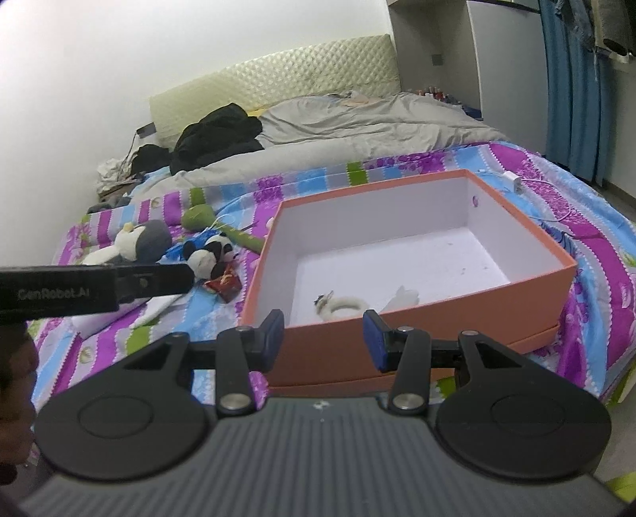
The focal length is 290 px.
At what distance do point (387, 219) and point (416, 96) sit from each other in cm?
104.6

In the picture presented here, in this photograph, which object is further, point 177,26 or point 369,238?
point 177,26

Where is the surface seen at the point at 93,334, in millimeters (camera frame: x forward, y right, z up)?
(462, -488, -190)

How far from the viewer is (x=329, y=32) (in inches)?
67.95

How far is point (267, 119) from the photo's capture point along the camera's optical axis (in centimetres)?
123.4

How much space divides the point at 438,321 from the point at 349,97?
1.343 metres

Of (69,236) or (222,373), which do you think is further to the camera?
(69,236)

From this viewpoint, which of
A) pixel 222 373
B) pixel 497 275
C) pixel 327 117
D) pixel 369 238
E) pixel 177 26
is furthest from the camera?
pixel 177 26

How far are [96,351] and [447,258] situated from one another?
666 mm

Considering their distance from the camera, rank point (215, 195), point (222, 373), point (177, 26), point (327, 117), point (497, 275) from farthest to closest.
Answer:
point (177, 26)
point (327, 117)
point (215, 195)
point (497, 275)
point (222, 373)

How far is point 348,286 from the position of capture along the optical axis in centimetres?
46.2

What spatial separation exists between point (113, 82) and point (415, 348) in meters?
2.629

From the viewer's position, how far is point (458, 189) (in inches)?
19.14

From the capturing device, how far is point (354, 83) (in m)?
1.851

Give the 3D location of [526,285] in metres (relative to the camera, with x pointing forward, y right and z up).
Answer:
(0.220, 0.183, -0.037)

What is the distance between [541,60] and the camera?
56.20 inches

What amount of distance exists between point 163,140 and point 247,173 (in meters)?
1.550

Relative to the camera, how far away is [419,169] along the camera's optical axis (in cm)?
76.4

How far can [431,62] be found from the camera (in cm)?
183.8

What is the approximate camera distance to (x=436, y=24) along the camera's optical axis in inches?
65.40

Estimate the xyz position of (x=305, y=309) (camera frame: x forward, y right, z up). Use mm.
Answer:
(435, -27, -96)

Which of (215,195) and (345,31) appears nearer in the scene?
(215,195)

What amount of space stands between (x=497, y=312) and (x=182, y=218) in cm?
79.1
